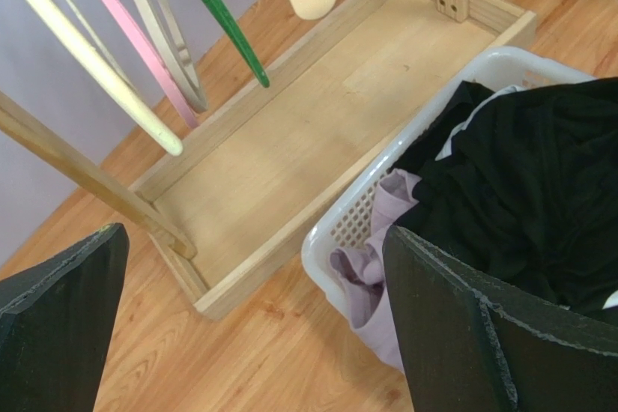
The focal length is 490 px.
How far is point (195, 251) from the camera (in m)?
0.685
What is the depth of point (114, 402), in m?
0.633
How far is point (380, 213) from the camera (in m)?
0.530
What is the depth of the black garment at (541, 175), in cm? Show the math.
Physical span ≈ 19.7 cm
Endpoints: (503, 95), (602, 304)
Span in pixels = √((602 − 503)² + (304 − 95)²) = 231 px
Distance = focal length × physical span ÷ span in pixels = 490 × 19.7 ÷ 231 = 41.8 cm
